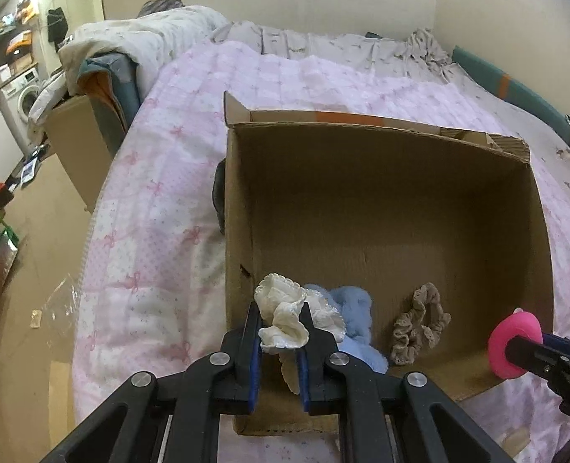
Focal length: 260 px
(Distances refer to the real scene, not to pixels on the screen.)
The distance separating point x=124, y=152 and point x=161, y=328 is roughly 27.5 centimeters.
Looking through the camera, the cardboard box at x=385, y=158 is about 18.6 centimeters away.
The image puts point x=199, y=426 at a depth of 4.7 centimeters.
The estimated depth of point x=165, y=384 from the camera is 6.5 centimeters.
